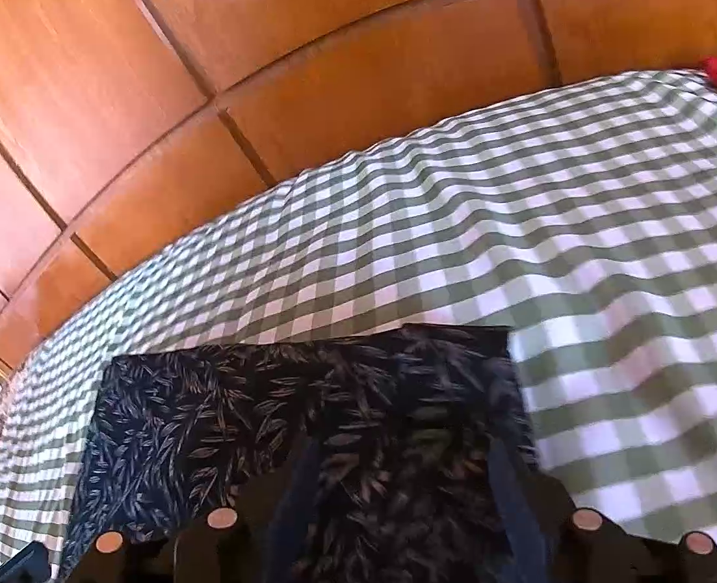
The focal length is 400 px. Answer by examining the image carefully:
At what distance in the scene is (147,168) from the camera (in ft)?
1.64

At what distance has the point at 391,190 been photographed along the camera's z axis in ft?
1.06

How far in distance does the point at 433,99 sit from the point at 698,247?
340 millimetres

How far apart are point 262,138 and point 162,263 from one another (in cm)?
21.0

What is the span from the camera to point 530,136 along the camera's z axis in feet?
0.95

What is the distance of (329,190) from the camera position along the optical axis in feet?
1.24

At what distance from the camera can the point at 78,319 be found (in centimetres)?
59.9

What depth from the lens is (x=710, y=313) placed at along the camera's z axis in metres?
0.13

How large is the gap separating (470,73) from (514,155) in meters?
0.18

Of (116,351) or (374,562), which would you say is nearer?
(374,562)

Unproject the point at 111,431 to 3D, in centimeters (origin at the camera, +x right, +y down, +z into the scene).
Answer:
(-16.6, 8.4, 21.6)

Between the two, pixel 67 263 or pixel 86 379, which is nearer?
pixel 86 379

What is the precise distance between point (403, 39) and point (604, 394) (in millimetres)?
400

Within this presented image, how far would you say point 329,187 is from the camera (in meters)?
0.38

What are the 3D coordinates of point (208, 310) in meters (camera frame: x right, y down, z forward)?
(-0.135, 0.014, 0.342)

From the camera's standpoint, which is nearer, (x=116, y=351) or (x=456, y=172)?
(x=456, y=172)

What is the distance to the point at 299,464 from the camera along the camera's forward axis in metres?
0.10

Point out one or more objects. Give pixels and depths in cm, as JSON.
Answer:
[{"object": "pants", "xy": [272, 417], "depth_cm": 16.8}]
